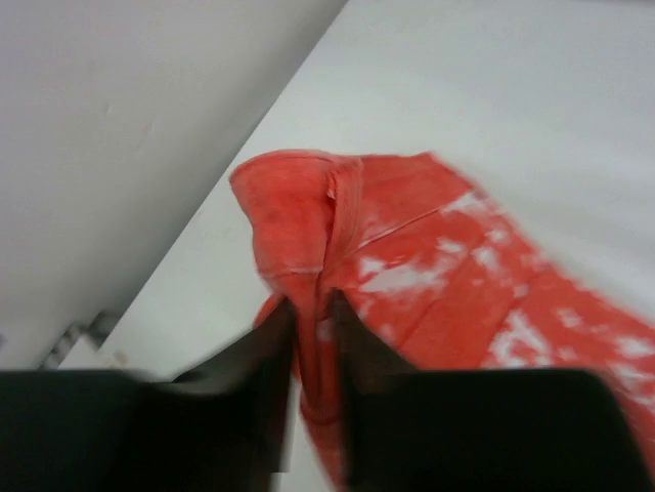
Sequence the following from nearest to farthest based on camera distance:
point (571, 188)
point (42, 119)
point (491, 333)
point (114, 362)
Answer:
point (491, 333) → point (571, 188) → point (42, 119) → point (114, 362)

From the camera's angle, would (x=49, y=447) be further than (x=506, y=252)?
No

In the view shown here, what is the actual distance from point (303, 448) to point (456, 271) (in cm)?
22.6

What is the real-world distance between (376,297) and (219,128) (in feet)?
1.279

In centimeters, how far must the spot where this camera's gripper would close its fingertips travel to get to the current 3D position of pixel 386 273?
21.8

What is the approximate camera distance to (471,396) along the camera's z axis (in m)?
0.032

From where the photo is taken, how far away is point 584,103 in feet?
1.325

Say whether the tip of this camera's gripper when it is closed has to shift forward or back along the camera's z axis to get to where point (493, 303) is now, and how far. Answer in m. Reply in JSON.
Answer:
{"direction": "forward", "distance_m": 0.193}

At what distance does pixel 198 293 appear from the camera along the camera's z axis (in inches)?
20.54

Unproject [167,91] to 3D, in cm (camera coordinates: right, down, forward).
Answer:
(-20.9, -20.2, 51.8)

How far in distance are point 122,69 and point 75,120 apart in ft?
0.264

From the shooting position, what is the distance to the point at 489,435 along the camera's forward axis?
3.0 cm

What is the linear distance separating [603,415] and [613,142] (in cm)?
44.1

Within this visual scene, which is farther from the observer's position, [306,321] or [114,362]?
[114,362]

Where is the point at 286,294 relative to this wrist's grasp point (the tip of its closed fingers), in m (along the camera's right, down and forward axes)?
(-0.010, -0.003, -0.007)

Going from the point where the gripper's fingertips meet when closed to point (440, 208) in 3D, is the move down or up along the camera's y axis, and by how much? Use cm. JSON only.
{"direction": "up", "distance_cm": 5.8}

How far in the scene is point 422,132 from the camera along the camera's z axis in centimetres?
47.1

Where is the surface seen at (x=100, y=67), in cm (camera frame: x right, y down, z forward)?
(-25.8, -20.5, 45.2)

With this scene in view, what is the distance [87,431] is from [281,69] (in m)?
0.657

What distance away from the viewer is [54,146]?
46.2 centimetres

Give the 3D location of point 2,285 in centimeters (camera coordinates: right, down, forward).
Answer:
(-41.2, 4.6, 50.4)

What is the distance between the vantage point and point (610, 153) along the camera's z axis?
0.376m

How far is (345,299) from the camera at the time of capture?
0.445ft

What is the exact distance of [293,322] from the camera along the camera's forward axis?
12.0 centimetres

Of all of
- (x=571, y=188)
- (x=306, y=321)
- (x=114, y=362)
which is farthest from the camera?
(x=114, y=362)

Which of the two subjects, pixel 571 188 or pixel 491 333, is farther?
pixel 571 188

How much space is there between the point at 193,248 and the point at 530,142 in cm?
43.2
